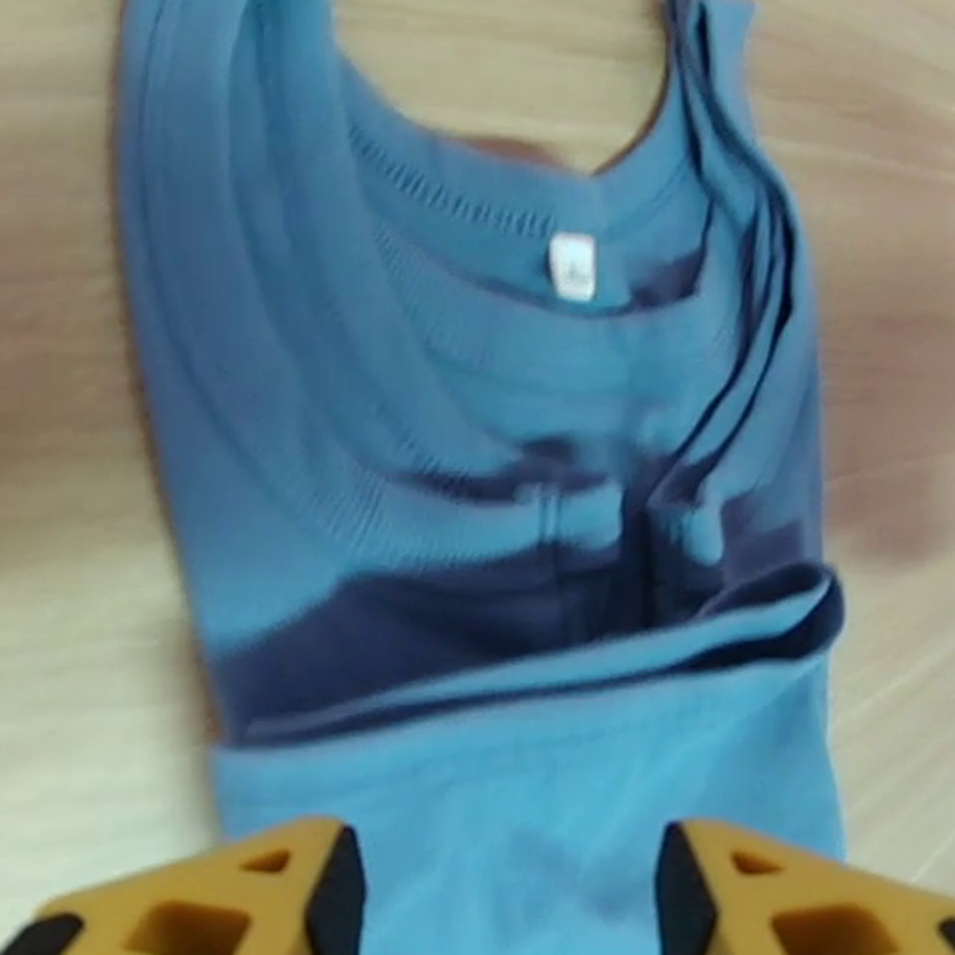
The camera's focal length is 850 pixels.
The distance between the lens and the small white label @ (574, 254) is 205 mm.
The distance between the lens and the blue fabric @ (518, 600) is 189 mm.
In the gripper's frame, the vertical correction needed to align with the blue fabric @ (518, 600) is 34 mm down.
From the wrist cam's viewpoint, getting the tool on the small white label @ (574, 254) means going up.
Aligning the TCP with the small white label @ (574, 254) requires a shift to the right.
